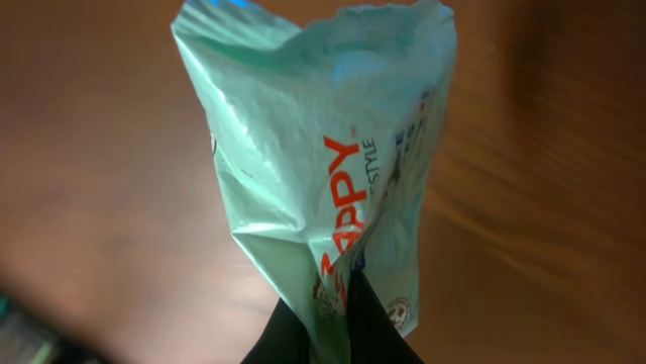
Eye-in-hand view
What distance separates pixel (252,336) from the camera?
About 36.4 cm
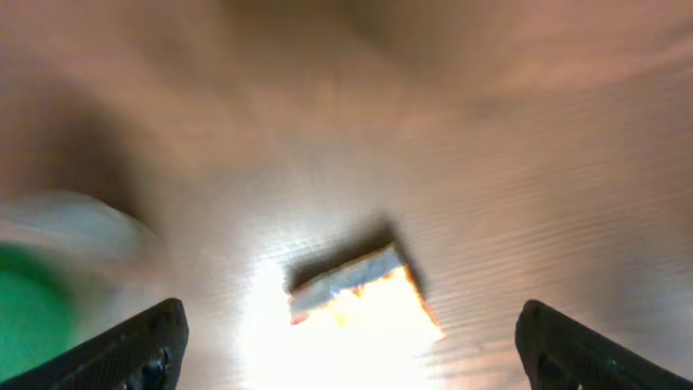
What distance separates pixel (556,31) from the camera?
About 21.9 cm
